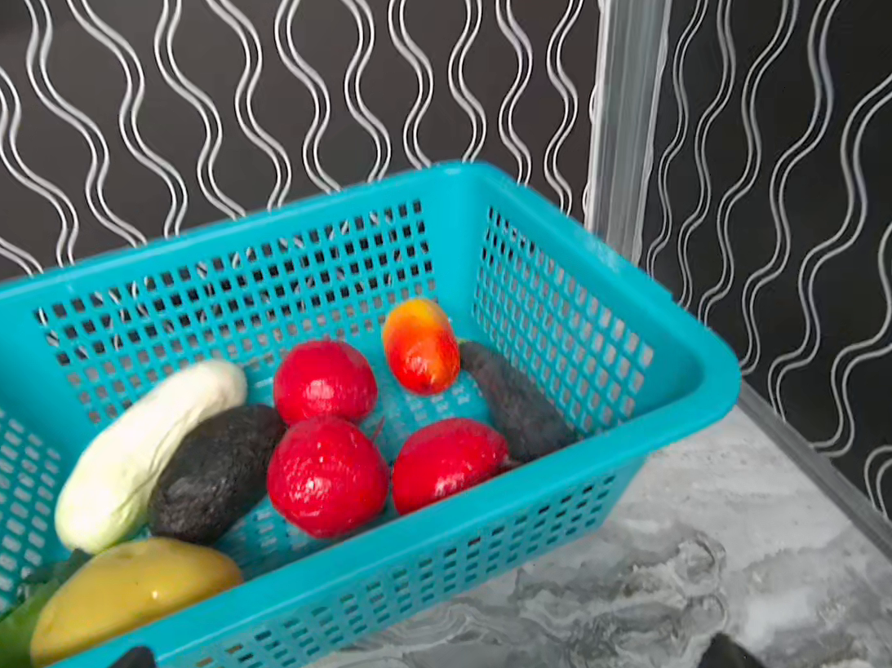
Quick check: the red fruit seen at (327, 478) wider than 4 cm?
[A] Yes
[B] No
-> [A]
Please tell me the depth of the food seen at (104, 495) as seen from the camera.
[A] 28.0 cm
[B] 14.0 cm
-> [A]
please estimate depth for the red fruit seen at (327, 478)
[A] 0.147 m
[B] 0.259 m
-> [B]
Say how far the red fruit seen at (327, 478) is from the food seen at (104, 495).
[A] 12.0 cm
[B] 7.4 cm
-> [A]
